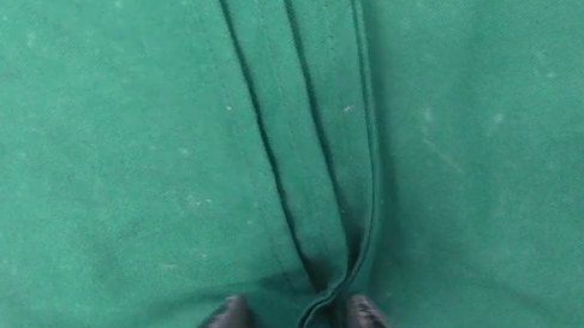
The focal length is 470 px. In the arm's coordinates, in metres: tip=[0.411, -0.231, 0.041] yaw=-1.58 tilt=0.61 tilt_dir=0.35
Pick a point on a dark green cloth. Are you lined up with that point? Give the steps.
Dark green cloth: at (440, 125)
Going straight down, the gripper lands at: (298, 302)
Offset right in the image ≈ 0.039 m
Offset up in the image ≈ 0.055 m
Image right, in the arm's axes = (cos(yaw), sin(yaw)) = (cos(-1.58), sin(-1.58)) = (-0.009, -1.000)
Image up, in the arm's axes = (-sin(yaw), cos(yaw)) = (1.000, -0.009)
Move = offset right · image right + offset up · image up = 0.039 · (-0.009, -1.000) + 0.055 · (1.000, -0.009) = (0.055, -0.039) m
Goal = tip + move = (0.411, -0.231) + (0.055, -0.039) = (0.466, -0.270) m
Distance to move = √(0.055² + (-0.039)²) = 0.067 m
Lined up (within 0.02 m)? 0.067 ≥ 0.02, so no
